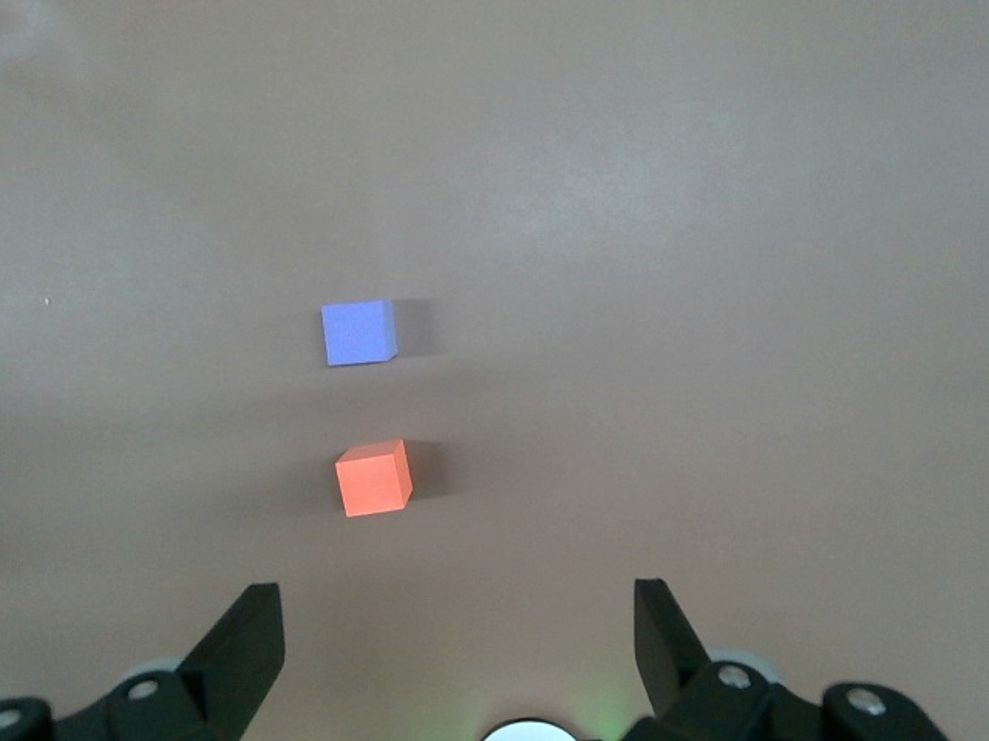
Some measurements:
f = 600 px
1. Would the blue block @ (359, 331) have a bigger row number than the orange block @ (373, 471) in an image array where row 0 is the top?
no
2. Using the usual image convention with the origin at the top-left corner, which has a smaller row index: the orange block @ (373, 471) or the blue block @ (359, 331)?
the blue block
